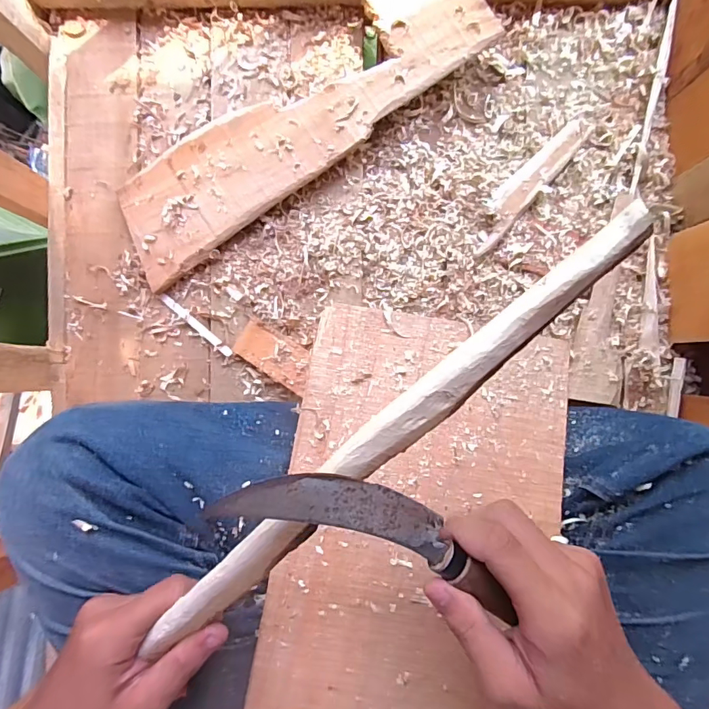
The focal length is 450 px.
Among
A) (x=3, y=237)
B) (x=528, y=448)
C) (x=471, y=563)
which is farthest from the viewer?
(x=3, y=237)

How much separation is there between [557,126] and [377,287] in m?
0.264

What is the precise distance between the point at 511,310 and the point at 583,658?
0.511ft

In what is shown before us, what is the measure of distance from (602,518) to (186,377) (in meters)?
0.437

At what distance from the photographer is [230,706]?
0.314 m

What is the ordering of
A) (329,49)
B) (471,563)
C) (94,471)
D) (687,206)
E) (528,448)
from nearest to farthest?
(471,563)
(94,471)
(528,448)
(687,206)
(329,49)

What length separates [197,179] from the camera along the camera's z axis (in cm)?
50.5

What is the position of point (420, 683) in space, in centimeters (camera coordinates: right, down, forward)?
(4.4, 21.8, 30.1)

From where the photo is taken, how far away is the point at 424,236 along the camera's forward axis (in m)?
0.513

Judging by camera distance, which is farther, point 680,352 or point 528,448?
point 680,352

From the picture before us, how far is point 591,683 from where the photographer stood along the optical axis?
19.7cm

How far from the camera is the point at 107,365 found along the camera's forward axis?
0.536 meters

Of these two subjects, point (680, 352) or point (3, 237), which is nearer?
point (680, 352)

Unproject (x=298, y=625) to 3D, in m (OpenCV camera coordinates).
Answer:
(-0.037, 0.181, 0.302)

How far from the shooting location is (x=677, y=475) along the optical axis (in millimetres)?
319

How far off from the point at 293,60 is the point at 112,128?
225 mm

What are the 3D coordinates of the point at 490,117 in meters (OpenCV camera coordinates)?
(0.154, -0.269, 0.515)

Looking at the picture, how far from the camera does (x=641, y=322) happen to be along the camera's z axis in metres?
0.483

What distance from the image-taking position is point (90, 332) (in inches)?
21.08

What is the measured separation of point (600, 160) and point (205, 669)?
1.966 ft

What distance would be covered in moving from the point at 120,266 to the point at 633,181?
22.73 inches

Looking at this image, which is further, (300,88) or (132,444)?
(300,88)

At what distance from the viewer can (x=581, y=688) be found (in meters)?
0.196
